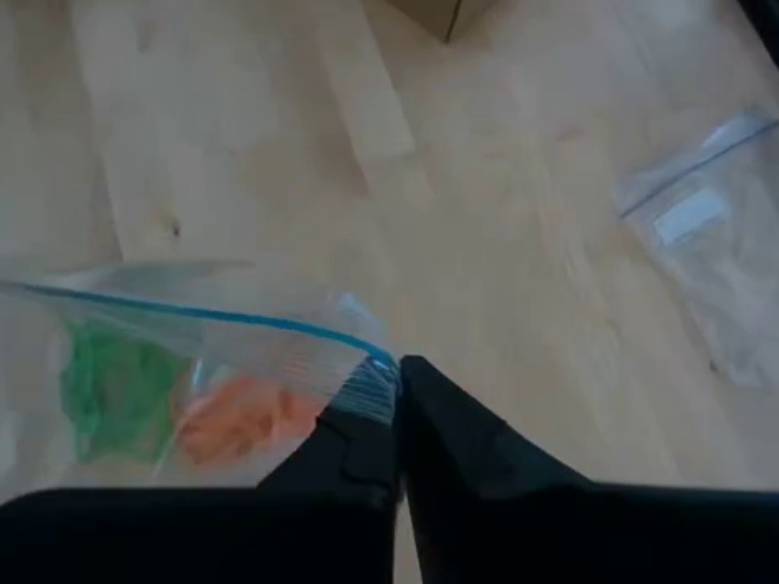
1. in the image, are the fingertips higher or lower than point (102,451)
higher
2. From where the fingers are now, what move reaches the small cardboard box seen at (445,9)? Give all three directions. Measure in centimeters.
6.1 cm right, then 10.5 cm up, then 32.8 cm forward
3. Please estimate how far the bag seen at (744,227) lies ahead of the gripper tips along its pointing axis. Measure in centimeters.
26.9 cm
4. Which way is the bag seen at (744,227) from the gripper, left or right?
right
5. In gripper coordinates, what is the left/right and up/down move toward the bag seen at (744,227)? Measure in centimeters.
26.9 cm right, then 3.7 cm down
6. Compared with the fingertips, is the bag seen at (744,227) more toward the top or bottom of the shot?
top
